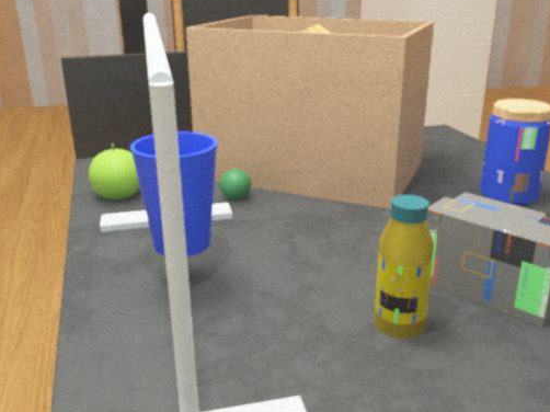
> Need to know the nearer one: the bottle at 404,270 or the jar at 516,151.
bottle
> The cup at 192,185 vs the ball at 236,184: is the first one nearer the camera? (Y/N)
Y
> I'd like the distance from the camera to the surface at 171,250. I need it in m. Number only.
0.323
